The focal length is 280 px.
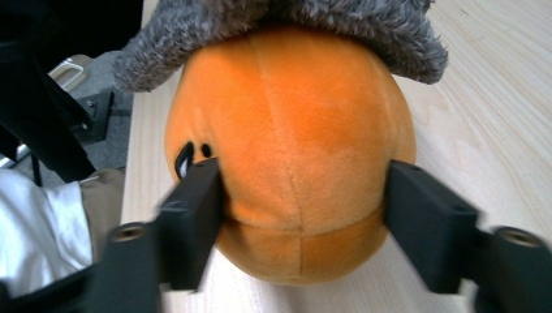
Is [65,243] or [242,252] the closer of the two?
[242,252]

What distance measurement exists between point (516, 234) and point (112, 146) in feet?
4.316

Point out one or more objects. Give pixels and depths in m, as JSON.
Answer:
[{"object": "toy", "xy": [293, 131], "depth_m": 0.077}]

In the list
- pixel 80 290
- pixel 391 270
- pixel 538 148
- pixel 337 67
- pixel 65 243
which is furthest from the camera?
pixel 65 243

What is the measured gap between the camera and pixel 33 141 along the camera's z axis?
1.279 feet

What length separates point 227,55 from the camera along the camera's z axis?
86 millimetres

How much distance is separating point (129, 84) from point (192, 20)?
0.196 feet

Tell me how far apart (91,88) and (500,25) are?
1611 millimetres

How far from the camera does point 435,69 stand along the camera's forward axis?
0.395ft

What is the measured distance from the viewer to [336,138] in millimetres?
79

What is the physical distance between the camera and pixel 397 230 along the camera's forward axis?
87 millimetres

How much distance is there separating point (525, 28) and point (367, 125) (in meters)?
0.292

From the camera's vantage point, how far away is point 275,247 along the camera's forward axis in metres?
0.081

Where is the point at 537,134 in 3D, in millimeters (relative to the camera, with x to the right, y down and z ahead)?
(183, -15, 197)

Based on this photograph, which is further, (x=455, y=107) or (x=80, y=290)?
(x=455, y=107)

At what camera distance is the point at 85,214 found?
281mm

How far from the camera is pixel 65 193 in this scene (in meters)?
0.304

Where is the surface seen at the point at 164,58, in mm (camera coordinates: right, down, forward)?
(-47, -41, 118)
